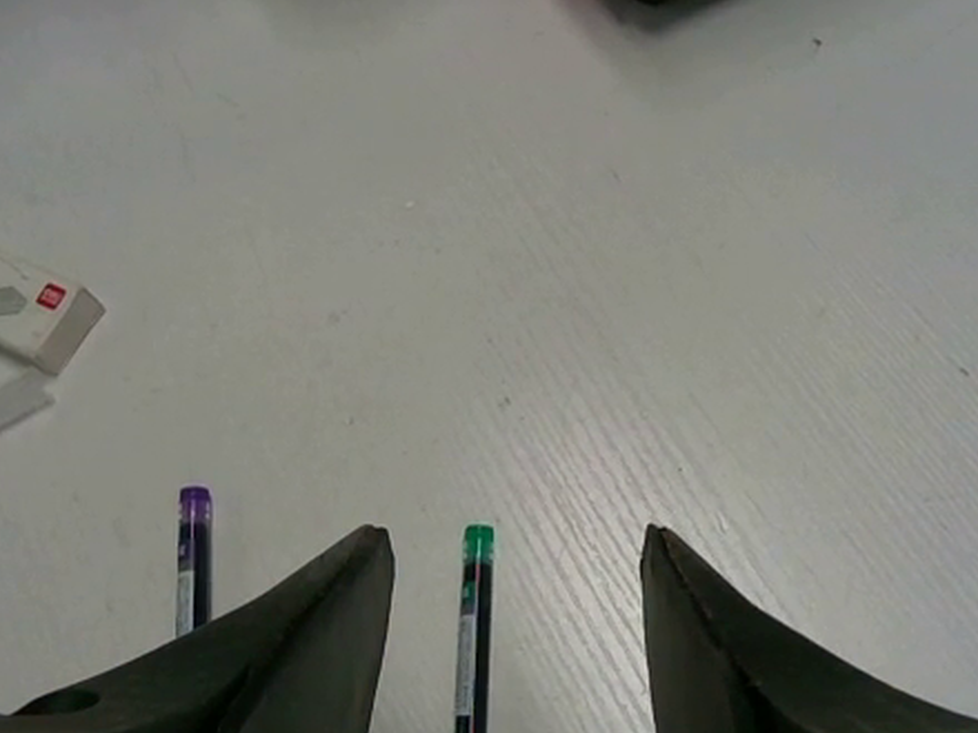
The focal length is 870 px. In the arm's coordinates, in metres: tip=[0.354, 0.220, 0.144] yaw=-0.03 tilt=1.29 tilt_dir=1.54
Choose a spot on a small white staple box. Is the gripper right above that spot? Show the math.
Small white staple box: at (14, 305)
Where the gripper would land: (533, 671)
Error right in the image ≈ -0.182 m
Error up in the image ≈ 0.121 m
Image right, in the arm's axes = (cos(yaw), sin(yaw)) = (cos(-0.03), sin(-0.03)) = (1.000, -0.030)
Image up, in the arm's axes = (-sin(yaw), cos(yaw)) = (0.030, 1.000)
Move = error right × image right + error up × image up = -0.182 × (1.000, -0.030) + 0.121 × (0.030, 1.000) = (-0.178, 0.126) m
Goal = tip + move = (0.354, 0.220) + (-0.178, 0.126) = (0.176, 0.346) m
Length of the move = √((-0.178)² + 0.126²) = 0.218 m
Lined up (within 0.02 m)? 0.218 ≥ 0.02, so no
